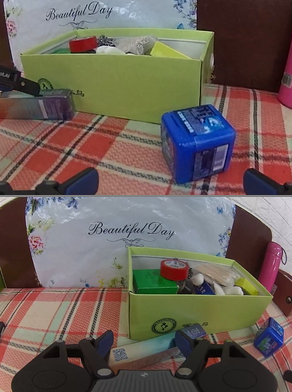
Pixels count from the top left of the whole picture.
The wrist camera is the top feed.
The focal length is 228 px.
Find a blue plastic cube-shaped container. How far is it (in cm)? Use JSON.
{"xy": [198, 140], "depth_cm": 19.0}
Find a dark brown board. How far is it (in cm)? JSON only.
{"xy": [249, 16], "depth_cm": 33.8}
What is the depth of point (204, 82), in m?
0.281
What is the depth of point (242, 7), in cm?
33.4
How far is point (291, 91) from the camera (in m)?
0.309
